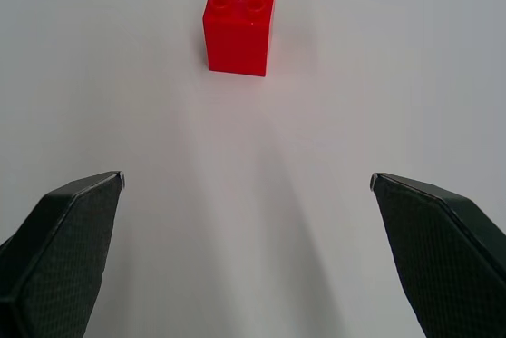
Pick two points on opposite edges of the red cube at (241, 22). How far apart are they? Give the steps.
Physical size ≈ 3.1 cm
Endpoints: (202, 18), (270, 26)
Size in the image = √((270 - 202)² + (26 - 18)²) = 68 px
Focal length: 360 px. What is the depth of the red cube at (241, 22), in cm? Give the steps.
Distance = focal length × physical size / size in the image = 360 × 3.1 / 68 = 16.4 cm
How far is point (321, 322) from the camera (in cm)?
12.7
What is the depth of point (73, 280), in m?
0.069
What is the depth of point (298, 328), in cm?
12.7
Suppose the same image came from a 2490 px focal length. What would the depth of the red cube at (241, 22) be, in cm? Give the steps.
Distance = focal length × physical size / size in the image = 2490 × 3.1 / 68 = 113.5 cm
